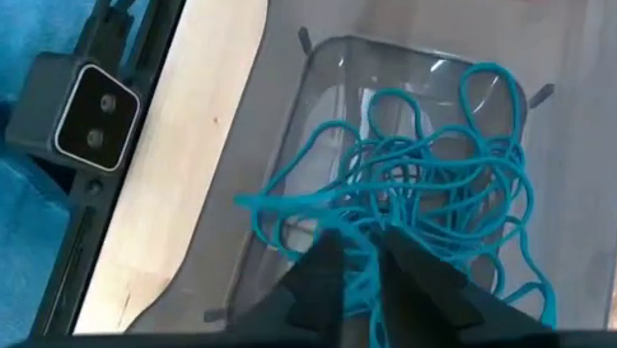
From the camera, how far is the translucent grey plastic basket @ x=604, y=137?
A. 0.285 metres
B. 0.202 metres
B
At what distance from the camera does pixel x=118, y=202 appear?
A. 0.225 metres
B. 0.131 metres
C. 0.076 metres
A
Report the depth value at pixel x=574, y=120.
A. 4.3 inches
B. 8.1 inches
B
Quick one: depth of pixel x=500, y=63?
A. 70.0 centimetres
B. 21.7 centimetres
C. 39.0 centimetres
B
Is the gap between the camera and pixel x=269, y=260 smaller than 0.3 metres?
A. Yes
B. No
A
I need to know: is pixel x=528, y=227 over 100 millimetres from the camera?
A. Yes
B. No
A
